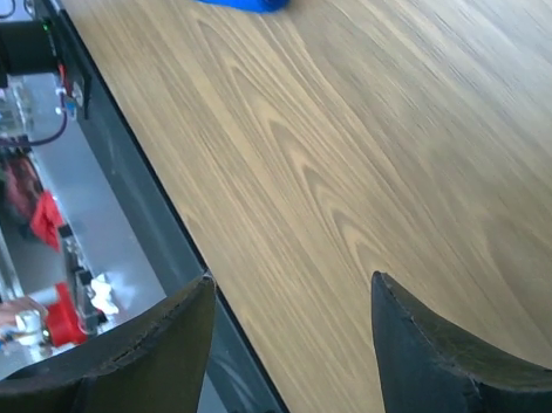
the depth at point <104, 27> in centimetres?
45.2 cm
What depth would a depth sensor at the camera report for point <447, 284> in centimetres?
18.9 cm
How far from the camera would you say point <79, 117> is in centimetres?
62.5 cm
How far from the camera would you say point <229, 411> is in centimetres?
47.0 cm
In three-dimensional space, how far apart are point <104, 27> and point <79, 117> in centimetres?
20.5 cm
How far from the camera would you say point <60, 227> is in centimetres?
96.3 cm
